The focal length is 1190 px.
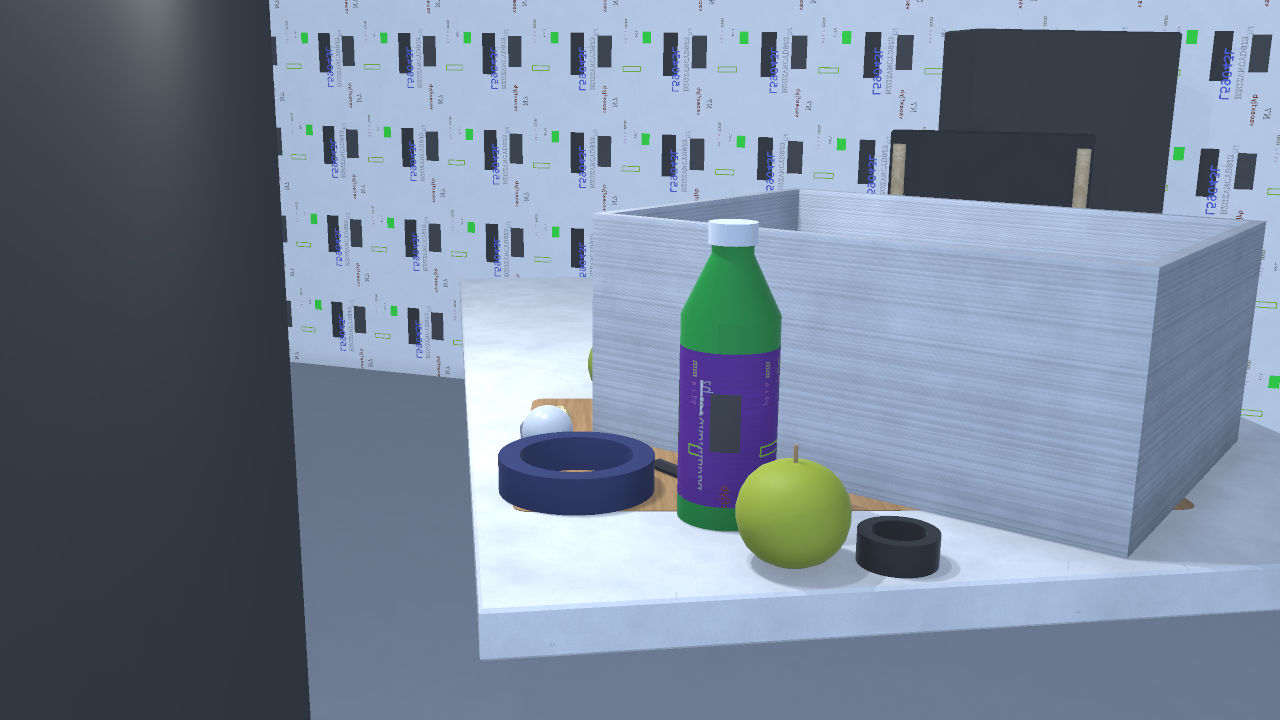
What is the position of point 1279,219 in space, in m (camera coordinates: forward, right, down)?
(2.987, 1.610, -0.354)

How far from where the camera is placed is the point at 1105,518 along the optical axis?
0.690m

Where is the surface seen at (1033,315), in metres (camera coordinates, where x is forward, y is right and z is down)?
(0.695, 0.230, -0.026)

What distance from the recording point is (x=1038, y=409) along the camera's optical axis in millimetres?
703

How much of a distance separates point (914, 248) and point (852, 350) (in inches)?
3.15

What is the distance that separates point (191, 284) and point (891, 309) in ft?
2.026

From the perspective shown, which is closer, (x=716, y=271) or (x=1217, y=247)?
(x=716, y=271)

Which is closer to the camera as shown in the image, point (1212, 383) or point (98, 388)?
point (98, 388)

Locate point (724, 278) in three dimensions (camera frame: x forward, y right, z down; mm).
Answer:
(699, 50, -48)

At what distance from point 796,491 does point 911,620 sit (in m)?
0.097

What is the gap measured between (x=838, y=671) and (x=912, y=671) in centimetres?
12.3

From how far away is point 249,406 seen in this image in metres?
1.305

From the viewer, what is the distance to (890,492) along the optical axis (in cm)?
77.3

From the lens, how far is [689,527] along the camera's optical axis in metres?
0.729

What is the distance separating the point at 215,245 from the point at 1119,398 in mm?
835

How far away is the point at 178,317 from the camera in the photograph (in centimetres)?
97.9

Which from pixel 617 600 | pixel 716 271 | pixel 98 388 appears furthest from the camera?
pixel 98 388

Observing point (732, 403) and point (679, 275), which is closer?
point (732, 403)

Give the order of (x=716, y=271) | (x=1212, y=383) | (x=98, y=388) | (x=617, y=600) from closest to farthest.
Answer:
1. (x=617, y=600)
2. (x=716, y=271)
3. (x=98, y=388)
4. (x=1212, y=383)

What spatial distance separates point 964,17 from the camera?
312.7cm

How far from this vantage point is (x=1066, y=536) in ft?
2.317

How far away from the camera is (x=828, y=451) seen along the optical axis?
2.610 feet

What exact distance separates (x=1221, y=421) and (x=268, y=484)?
3.406 feet
